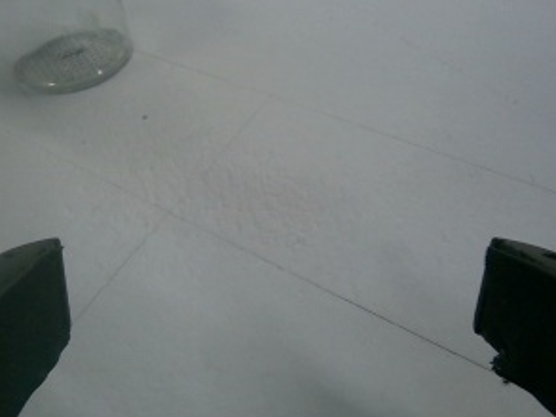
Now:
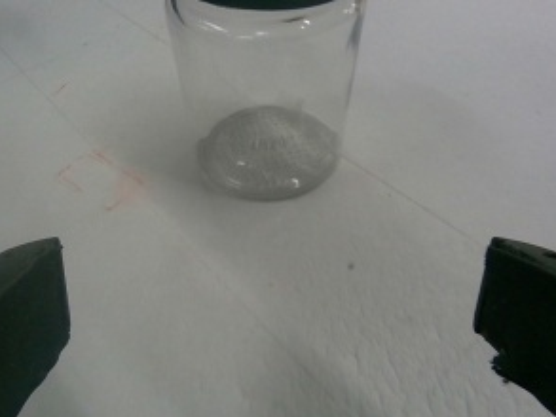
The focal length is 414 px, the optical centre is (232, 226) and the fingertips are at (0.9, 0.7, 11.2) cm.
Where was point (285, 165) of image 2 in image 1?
[90, 64]
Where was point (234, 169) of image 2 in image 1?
[47, 75]
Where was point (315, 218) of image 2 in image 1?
[117, 94]
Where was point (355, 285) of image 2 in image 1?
[149, 127]
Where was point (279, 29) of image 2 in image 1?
out of view
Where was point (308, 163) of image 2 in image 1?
[108, 59]
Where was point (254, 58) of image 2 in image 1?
out of view
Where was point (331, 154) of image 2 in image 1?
[125, 50]
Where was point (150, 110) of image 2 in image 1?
out of view
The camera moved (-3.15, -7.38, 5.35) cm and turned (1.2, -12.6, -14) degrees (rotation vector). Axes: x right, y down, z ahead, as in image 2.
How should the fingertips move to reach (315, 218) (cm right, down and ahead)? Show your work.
Same point in image 1: (117, 94)
Lens distortion: small
With the camera's turn undone = (117, 94) rotated by (-1.2, 12.6, 14) degrees = (243, 95)
Parallax in y = 95 - 218 = -123 px
Pixels from centre = 95 - 226 = -131 px
Depth = (focal length * move down - pixels from centre * move ahead) / parallax = (414 * (-7.38) - (-131) * 5.35) / (-123) = (-3055.32 - (-700.85)) / (-123) = -2354.47 / (-123) = 19.1 cm
Right of the camera = (x - centre x) * depth / focal length = (315 - 232) * 19.1 / 414 = 3.8 cm
Down from the camera = (y - centre y) * depth / focal length = (218 - 226) * 19.1 / 414 = -0.4 cm
Offset = (right, down, depth) - fingertips = (3.8, -0.4, 19.1) - (0.9, 0.7, 11.2) = (2.9, -1.1, 7.9) cm
Between the fingers? no
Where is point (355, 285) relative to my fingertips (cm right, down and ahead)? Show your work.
Same point in image 1: (149, 127)
Lens distortion: small
With the camera's turn undone = (149, 127) rotated by (-1.2, 12.6, 14) degrees = (265, 131)
Parallax in y = 131 - 285 = -154 px
Pixels from centre = 131 - 226 = -95 px
Depth = (focal length * move down - pixels from centre * move ahead) / parallax = (414 * (-7.38) - (-95) * 5.35) / (-154) = (-3055.32 - (-508.25)) / (-154) = -2547.07 / (-154) = 16.5 cm
Right of the camera = (x - centre x) * depth / focal length = (355 - 232) * 16.5 / 414 = 4.9 cm
Down from the camera = (y - centre y) * depth / focal length = (285 - 226) * 16.5 / 414 = 2.4 cm
Offset = (right, down, depth) - fingertips = (4.9, 2.4, 16.5) - (0.9, 0.7, 11.2) = (4.0, 1.7, 5.3) cm
Between the fingers? no
